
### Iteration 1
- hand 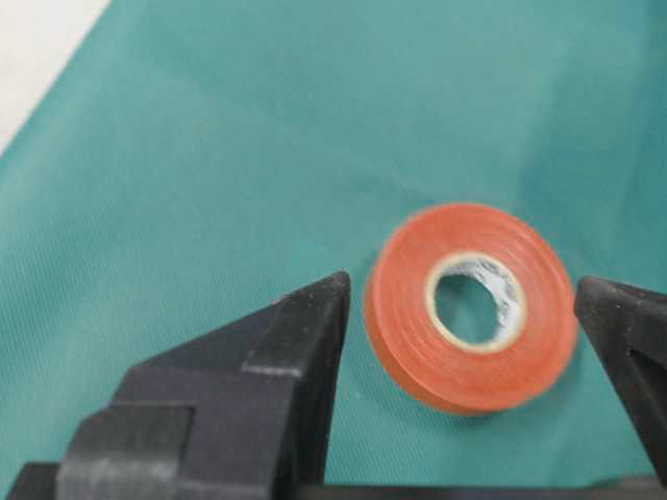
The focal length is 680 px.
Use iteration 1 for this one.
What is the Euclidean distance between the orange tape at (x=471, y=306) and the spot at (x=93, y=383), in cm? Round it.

14 cm

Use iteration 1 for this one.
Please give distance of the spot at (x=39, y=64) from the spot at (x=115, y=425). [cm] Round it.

22 cm


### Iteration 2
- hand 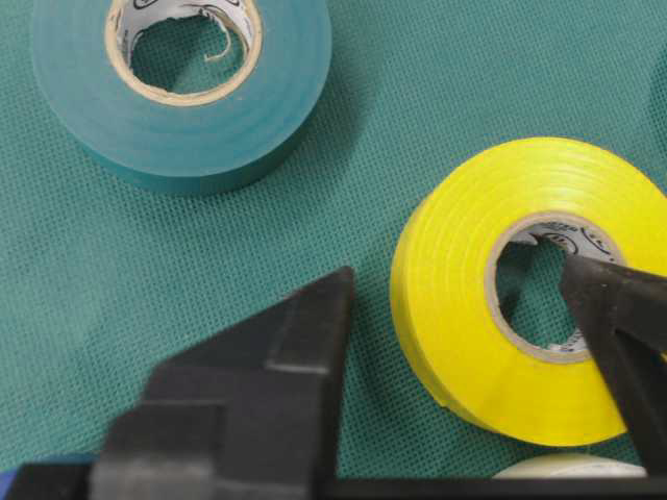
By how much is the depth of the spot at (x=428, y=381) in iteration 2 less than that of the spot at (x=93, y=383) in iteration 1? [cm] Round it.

6 cm

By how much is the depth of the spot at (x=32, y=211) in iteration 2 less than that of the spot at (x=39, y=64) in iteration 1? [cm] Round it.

9 cm


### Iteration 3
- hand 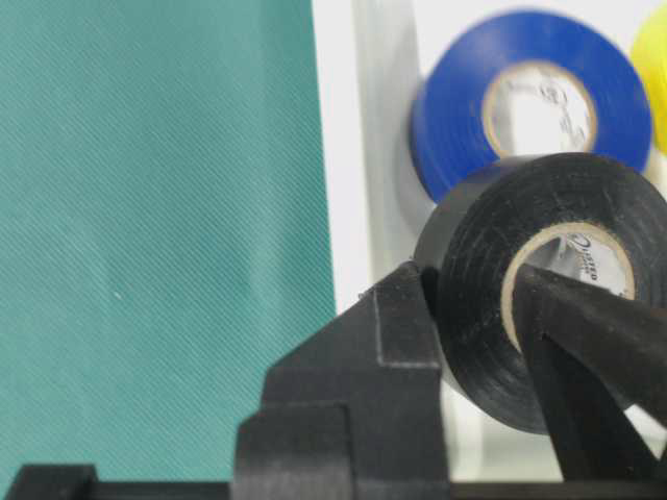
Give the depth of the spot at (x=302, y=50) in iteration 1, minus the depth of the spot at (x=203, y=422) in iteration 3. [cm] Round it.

7 cm

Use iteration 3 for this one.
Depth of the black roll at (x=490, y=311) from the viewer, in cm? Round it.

15 cm

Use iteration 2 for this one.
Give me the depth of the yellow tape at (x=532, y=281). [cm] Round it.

18 cm

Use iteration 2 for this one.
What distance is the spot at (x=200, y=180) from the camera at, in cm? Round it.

16 cm

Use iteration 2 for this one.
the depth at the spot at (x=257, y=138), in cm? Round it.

16 cm

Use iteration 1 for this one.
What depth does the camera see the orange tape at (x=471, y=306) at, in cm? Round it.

25 cm

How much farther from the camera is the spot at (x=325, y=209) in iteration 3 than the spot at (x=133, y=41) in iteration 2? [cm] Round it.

5 cm

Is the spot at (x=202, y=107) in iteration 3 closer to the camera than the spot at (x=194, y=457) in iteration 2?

no

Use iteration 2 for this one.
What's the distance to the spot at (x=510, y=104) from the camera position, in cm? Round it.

19 cm

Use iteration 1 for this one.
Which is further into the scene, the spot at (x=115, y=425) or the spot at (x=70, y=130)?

the spot at (x=70, y=130)

